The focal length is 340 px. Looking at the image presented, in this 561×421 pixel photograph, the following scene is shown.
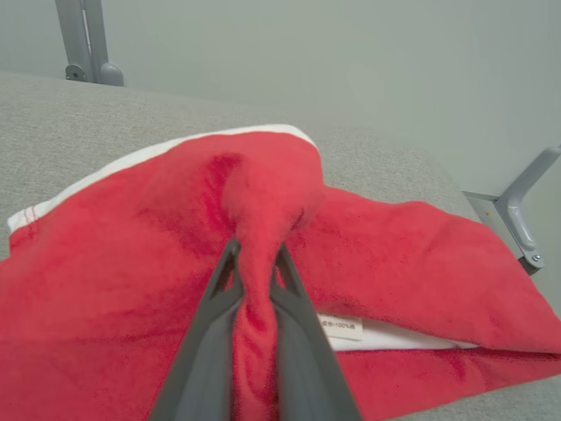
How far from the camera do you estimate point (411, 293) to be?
19.8 centimetres

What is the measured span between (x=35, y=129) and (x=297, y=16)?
1.577 ft

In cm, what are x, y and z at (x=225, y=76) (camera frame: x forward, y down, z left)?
(66.0, -25.8, 10.6)

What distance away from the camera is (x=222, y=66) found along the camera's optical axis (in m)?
0.643

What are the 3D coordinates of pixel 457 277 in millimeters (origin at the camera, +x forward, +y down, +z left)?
(215, 41, -105)

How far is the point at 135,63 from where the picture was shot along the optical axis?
62.6cm

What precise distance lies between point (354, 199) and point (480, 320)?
0.099 meters

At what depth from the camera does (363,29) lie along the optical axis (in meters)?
0.620

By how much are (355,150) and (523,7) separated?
49.6 cm

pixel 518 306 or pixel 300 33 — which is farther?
pixel 300 33

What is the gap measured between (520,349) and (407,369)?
63 millimetres

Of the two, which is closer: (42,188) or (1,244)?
(1,244)

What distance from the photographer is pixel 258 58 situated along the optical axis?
2.096 feet

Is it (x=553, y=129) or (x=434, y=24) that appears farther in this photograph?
(x=553, y=129)

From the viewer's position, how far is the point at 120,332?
0.361 ft

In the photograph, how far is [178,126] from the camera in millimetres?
319

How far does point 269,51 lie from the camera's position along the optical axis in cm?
63.2

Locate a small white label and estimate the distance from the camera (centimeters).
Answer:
(340,327), 18.9 centimeters
